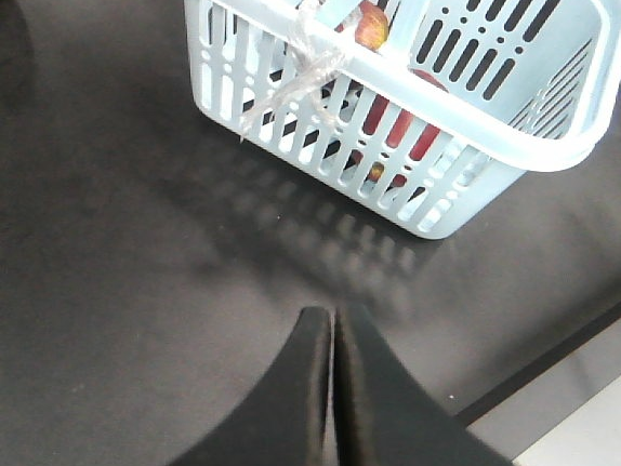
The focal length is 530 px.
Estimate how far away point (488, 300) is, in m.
0.385
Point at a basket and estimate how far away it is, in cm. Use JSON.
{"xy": [525, 47], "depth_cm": 41.2}
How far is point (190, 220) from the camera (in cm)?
36.3
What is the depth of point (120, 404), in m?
0.297
